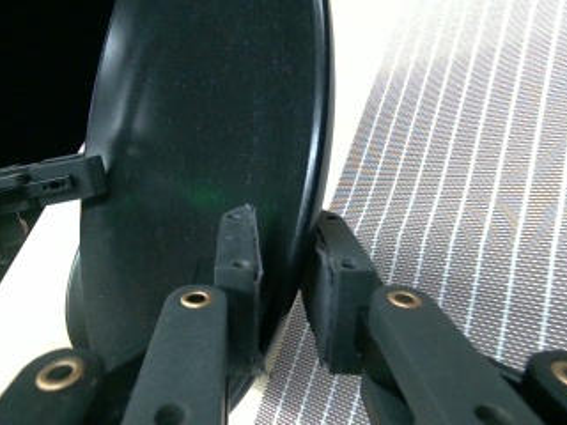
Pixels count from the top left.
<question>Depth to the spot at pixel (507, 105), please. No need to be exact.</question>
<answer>213 mm</answer>
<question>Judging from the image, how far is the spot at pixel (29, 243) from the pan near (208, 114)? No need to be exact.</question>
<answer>495 mm</answer>
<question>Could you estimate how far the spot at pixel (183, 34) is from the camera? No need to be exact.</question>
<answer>187 mm</answer>
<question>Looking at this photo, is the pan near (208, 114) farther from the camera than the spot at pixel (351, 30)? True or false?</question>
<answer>False</answer>
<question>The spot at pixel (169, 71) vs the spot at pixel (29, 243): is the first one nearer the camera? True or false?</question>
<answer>True</answer>
